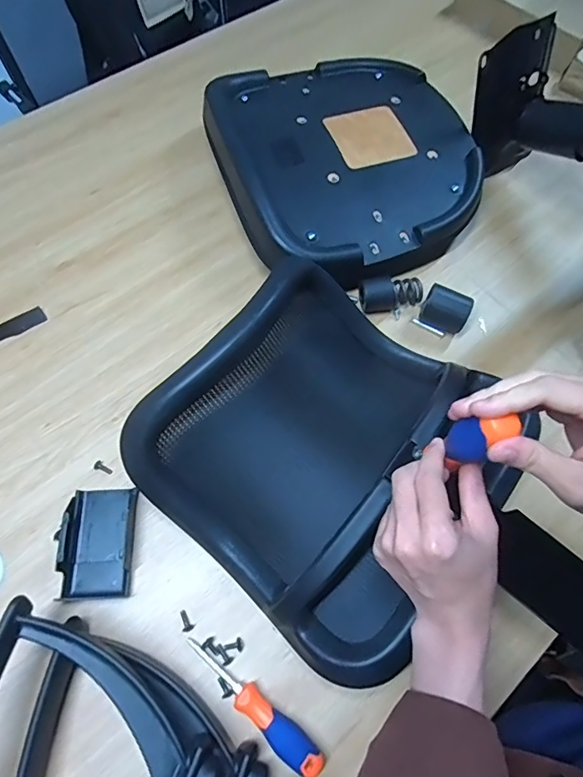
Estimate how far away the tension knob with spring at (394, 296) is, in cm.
71.4
